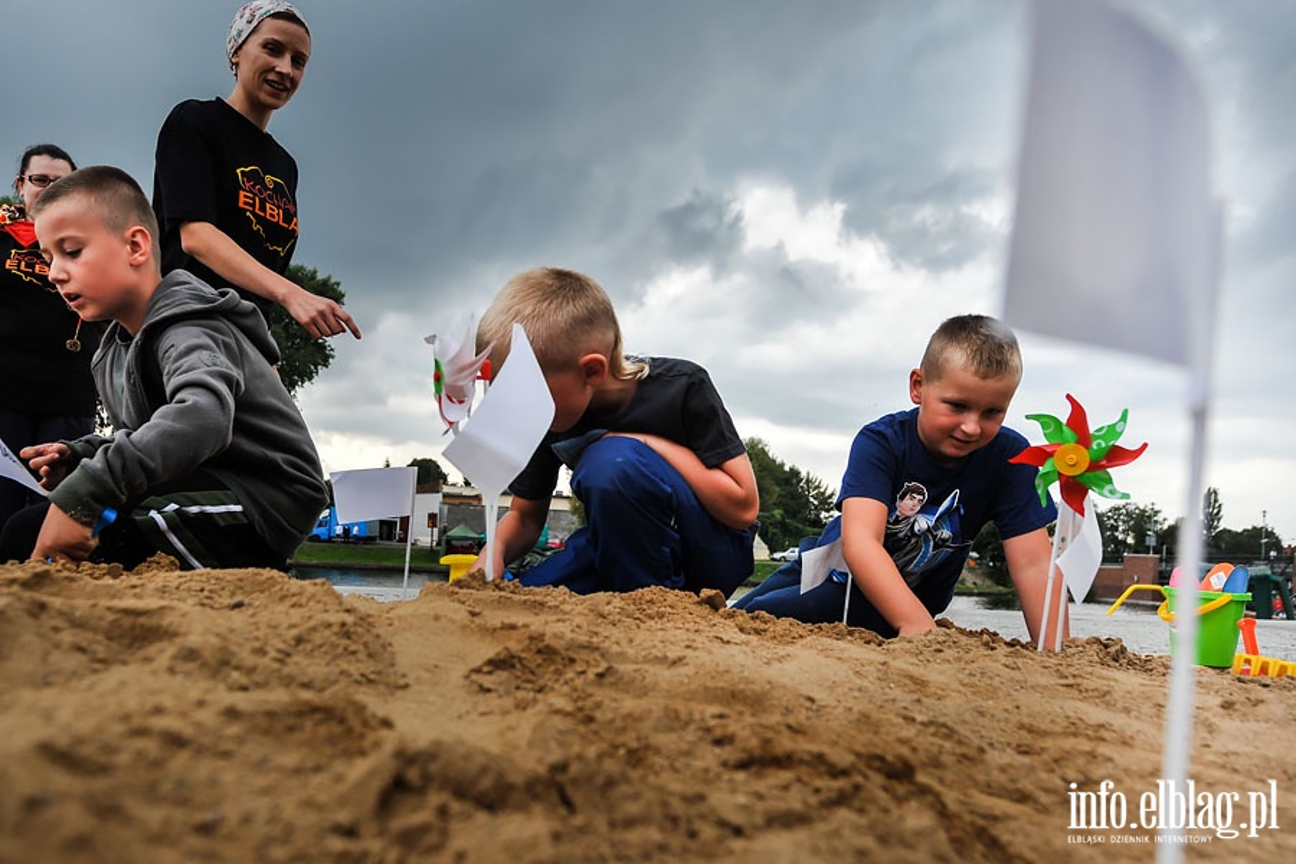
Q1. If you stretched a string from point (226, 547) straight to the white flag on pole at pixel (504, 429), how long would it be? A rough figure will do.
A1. 0.5 m

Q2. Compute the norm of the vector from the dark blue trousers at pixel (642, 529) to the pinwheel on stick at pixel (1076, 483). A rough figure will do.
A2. 0.6 m

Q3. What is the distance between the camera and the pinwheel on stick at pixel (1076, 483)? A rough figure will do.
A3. 1.7 m

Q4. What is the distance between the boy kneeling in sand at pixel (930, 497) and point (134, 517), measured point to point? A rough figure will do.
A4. 1.2 m

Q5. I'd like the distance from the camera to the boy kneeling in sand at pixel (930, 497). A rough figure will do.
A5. 1.9 m

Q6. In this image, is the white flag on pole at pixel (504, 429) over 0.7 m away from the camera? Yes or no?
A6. yes

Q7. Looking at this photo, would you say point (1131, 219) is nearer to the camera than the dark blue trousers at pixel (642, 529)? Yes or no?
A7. yes

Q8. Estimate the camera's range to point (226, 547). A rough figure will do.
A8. 1.6 m

